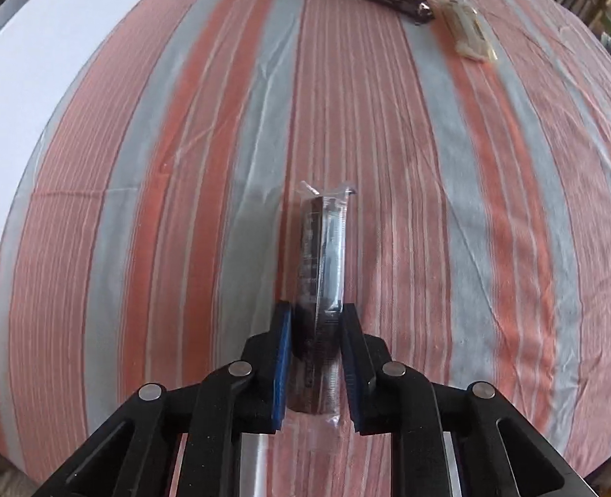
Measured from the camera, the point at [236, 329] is 12.6 cm away.
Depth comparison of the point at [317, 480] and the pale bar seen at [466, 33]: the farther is the pale bar seen at [466, 33].
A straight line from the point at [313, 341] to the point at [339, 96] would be 13.6 cm long.
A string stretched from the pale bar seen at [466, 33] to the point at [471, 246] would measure 17.9 cm.
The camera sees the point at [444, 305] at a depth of 12.9 cm.
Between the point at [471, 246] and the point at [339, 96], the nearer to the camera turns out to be the point at [471, 246].
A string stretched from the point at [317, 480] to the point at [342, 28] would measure 28.5 cm.
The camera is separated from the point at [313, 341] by 10.9 cm.
